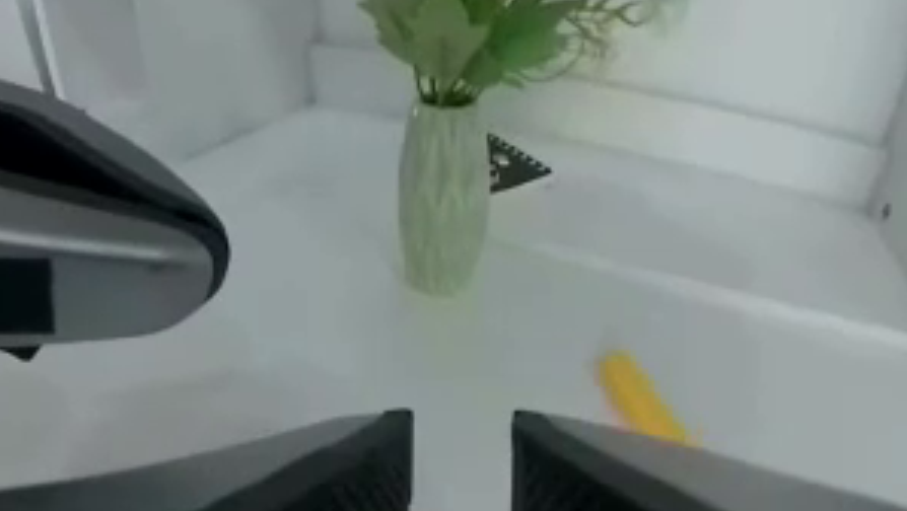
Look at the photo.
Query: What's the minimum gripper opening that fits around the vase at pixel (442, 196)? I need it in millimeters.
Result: Roughly 49 millimeters.
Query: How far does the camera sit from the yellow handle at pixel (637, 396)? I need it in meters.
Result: Roughly 0.216 meters.
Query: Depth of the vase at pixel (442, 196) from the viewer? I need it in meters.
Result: Roughly 0.247 meters.
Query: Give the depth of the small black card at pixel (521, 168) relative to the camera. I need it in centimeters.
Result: Roughly 40.1 centimeters.
